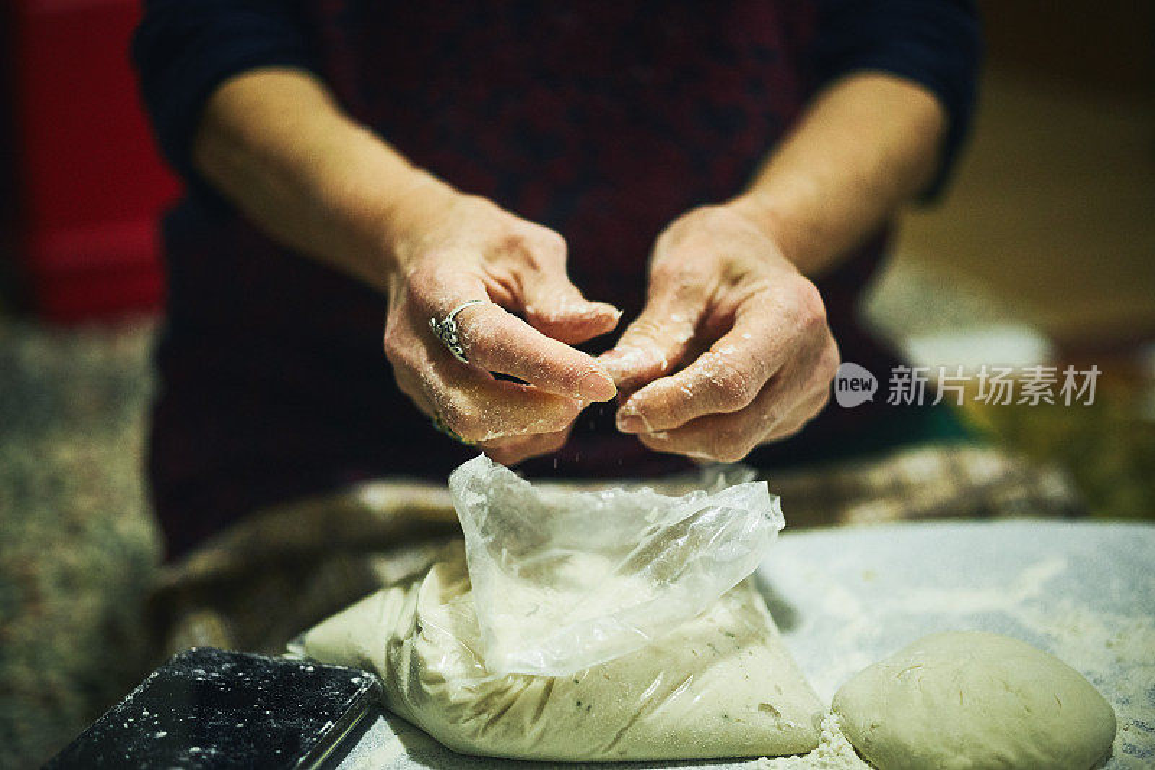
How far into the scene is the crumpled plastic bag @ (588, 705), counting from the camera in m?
roughly 0.571 meters
